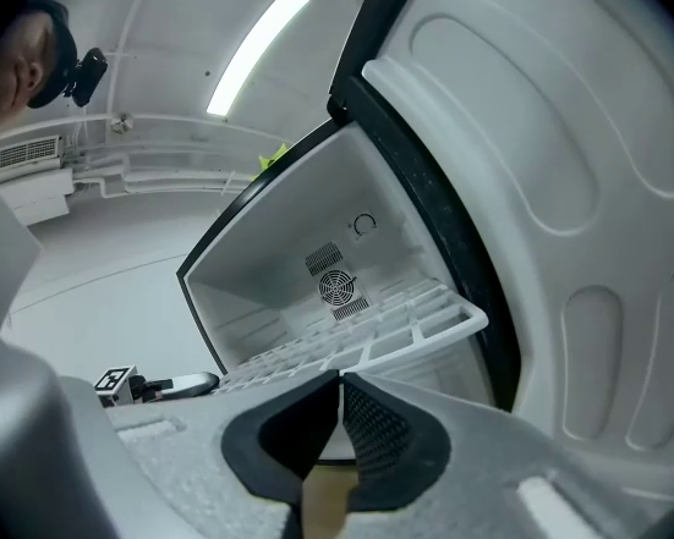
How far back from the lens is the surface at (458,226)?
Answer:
Approx. 10.0 centimeters
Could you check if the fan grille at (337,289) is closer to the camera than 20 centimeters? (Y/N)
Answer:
N
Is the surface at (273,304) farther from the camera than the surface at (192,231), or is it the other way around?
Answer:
The surface at (192,231)
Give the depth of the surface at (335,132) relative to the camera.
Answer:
Approx. 18.3 centimeters
